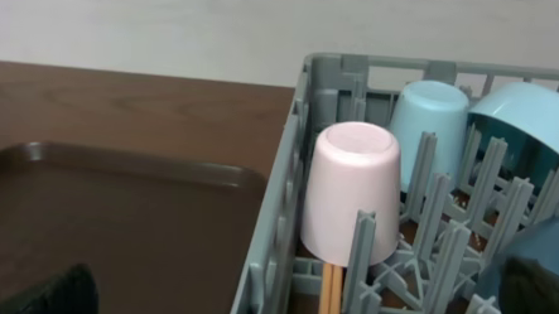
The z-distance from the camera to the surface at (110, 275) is 311mm.
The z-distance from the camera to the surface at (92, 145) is 470mm.
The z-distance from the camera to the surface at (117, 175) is 420mm.
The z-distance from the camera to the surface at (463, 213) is 358mm.
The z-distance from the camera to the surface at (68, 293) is 83mm.
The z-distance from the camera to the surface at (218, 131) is 508mm.
